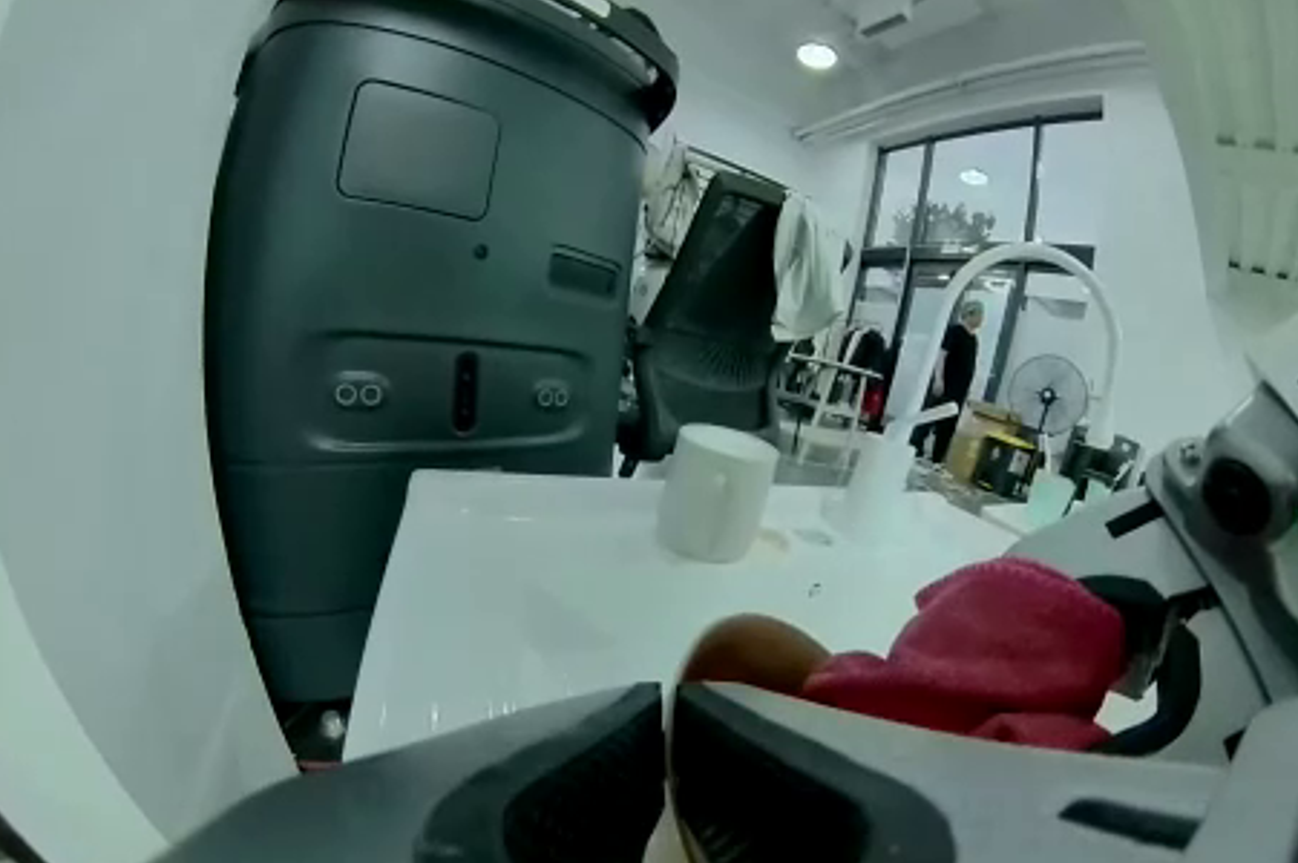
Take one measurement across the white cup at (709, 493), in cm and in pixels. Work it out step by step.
True span ≈ 7.6 cm
Edge pixels: (666, 482), (761, 506)
Apparent span = √((761 - 666)² + (506 - 482)²) = 98 px
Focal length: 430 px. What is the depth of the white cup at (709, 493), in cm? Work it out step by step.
Depth = focal length · true span / apparent span = 430 · 7.6 / 98 = 33.3 cm
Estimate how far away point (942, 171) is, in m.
4.43
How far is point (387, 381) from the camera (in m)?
0.41
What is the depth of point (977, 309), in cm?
392.0
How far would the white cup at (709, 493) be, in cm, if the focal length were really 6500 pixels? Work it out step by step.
Depth = focal length · true span / apparent span = 6500 · 7.6 / 98 = 504.1 cm
